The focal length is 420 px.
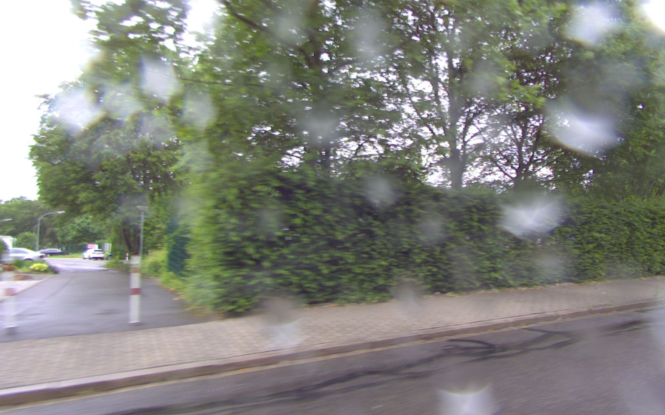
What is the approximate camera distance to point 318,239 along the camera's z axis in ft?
24.7

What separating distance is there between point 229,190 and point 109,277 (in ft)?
7.12

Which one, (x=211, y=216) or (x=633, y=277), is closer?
(x=211, y=216)

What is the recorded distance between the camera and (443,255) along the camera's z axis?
348 inches

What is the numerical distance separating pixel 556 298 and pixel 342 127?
5.82 meters

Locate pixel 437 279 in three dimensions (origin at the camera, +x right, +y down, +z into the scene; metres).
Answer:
(2.25, 1.49, 8.74)

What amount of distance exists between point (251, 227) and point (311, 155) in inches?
96.6

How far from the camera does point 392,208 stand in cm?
827

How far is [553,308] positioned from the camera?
7.25m

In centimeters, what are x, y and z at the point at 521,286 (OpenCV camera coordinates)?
(453, 181, 966)

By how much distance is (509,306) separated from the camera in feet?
24.1

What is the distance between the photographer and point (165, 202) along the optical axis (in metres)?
24.6

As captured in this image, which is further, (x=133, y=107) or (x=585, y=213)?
(x=585, y=213)

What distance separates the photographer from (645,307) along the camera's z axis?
314 inches

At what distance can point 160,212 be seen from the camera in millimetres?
23846

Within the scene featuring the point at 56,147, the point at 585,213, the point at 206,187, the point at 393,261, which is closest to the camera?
the point at 206,187

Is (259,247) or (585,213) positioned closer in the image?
(259,247)

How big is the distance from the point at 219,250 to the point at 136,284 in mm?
1334

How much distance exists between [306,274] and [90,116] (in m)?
23.0

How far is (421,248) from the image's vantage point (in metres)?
8.64

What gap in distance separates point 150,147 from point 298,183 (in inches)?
819

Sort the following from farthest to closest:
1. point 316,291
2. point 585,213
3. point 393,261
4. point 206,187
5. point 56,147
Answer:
point 56,147
point 585,213
point 393,261
point 316,291
point 206,187

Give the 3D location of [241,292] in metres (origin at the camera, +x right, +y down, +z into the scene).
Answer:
(-1.49, 1.35, 6.86)
